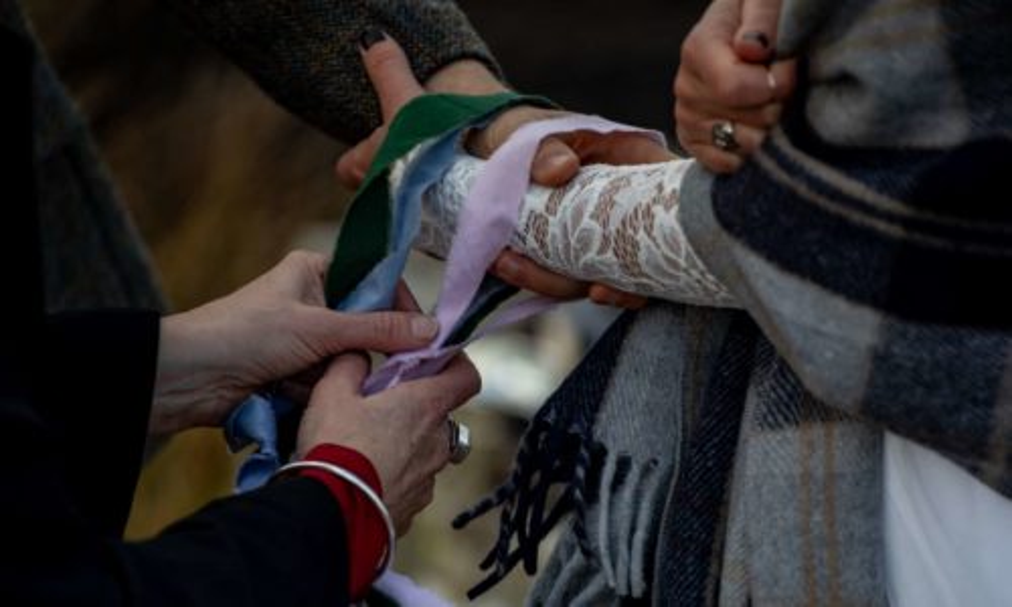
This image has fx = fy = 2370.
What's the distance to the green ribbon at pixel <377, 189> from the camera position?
Approximately 4.6 ft

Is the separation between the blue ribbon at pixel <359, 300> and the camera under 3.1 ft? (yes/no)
No

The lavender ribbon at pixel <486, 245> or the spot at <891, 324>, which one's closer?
The spot at <891, 324>

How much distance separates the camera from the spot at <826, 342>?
Approximately 3.7 ft

